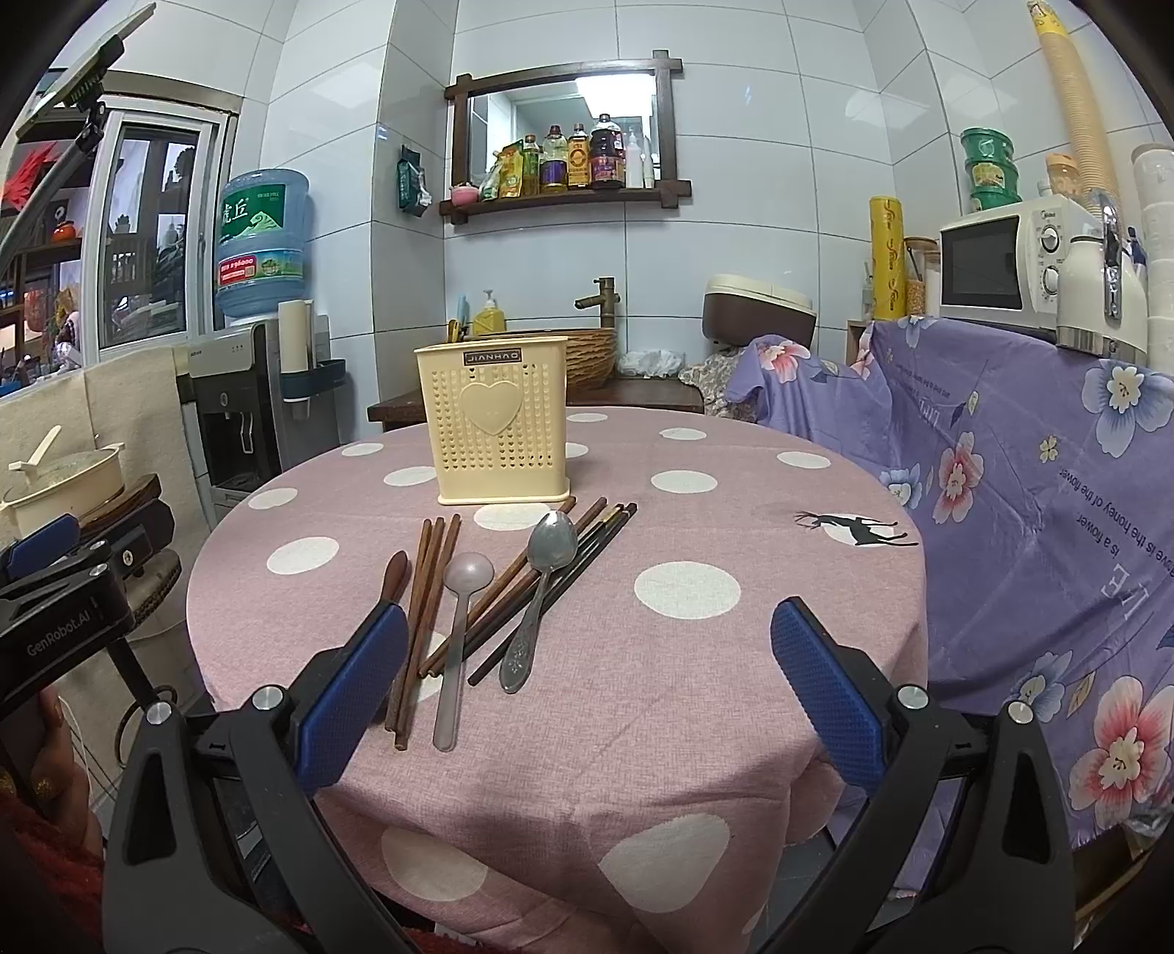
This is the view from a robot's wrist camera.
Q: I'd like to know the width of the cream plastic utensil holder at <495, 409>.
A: 5.1 in
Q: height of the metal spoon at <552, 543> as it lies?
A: 1.2 in
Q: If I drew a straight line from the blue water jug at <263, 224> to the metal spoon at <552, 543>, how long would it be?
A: 42.7 in
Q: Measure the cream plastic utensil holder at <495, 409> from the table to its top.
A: 5.7 in
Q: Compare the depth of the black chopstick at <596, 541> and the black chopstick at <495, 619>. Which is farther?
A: the black chopstick at <596, 541>
